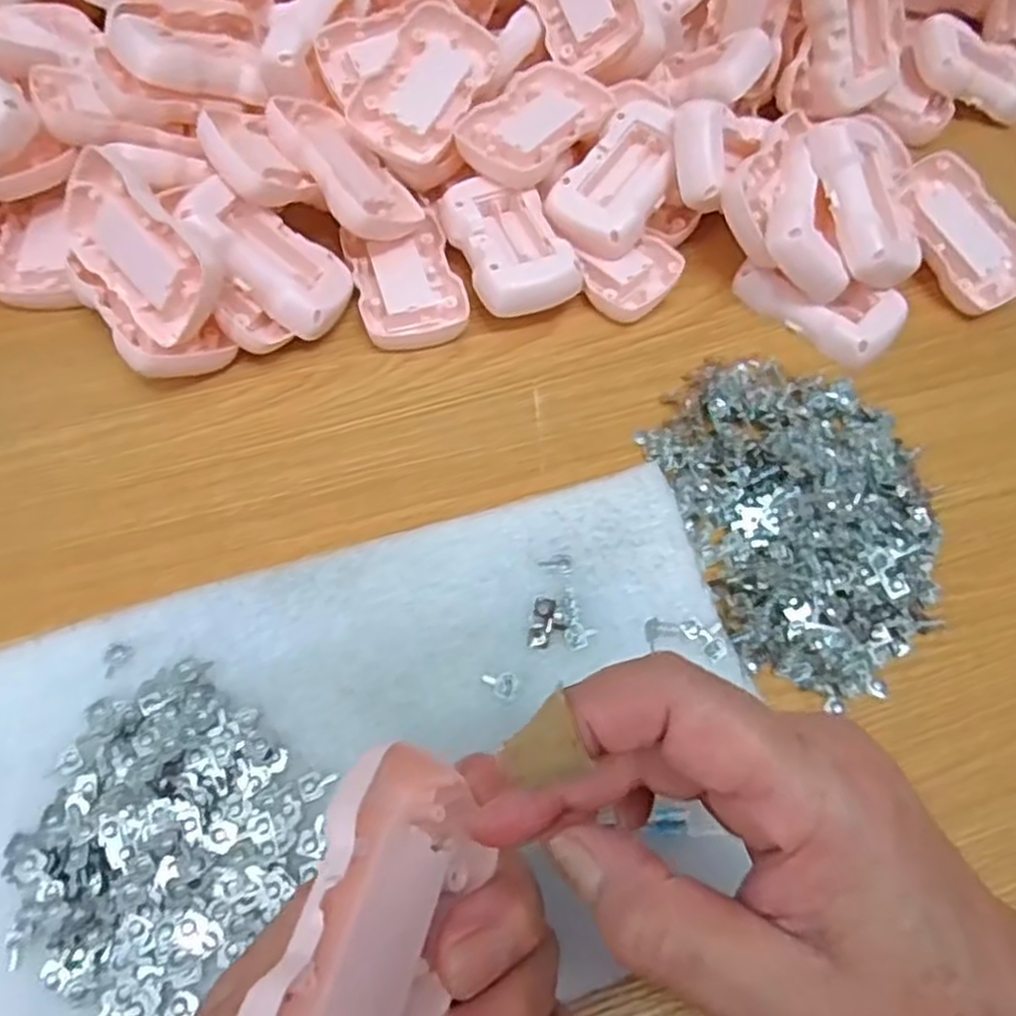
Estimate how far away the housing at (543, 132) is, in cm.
43.3
